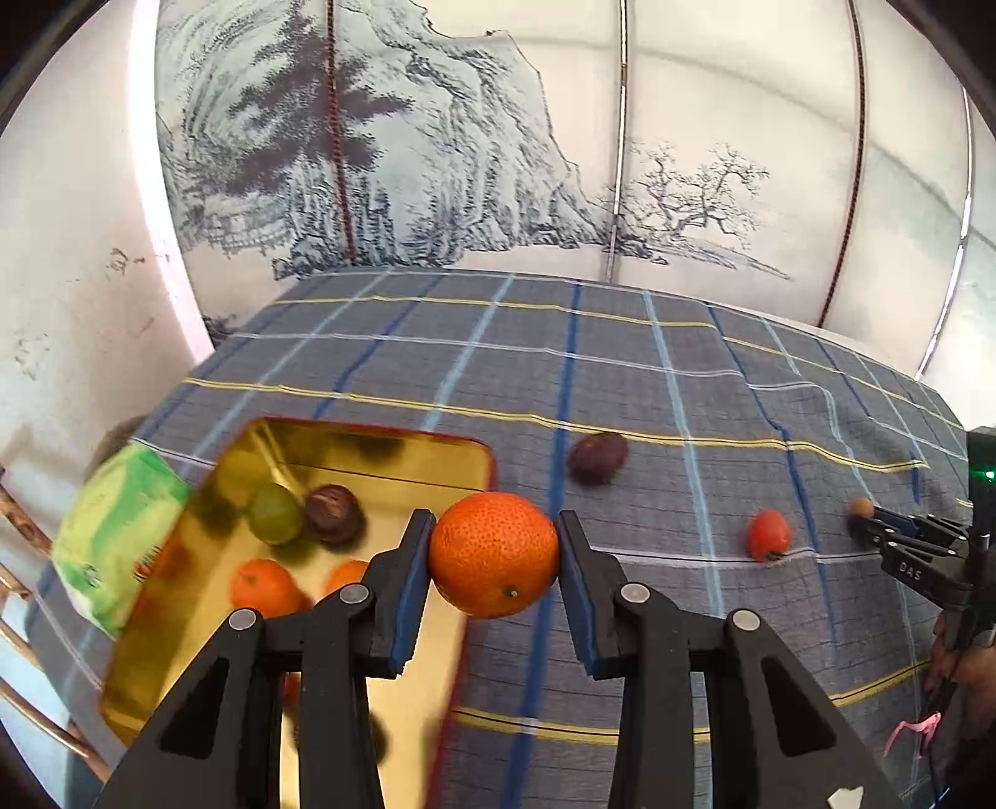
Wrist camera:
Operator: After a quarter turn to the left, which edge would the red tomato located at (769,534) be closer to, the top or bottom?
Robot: top
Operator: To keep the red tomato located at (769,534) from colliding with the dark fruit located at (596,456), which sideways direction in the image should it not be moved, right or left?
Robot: left
